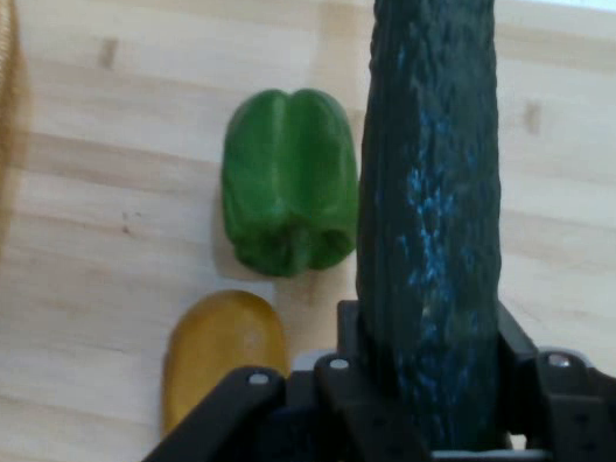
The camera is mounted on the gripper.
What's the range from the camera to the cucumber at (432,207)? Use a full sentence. The cucumber at (432,207) appears at a camera distance of 5.7in.
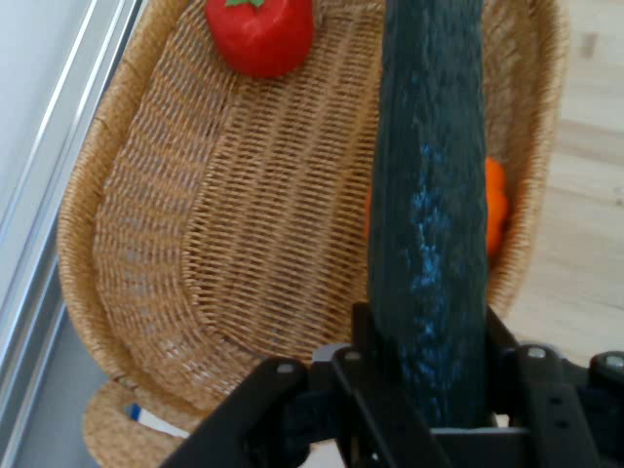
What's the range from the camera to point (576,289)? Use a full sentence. Point (576,289) appears at a camera distance of 13.5in.
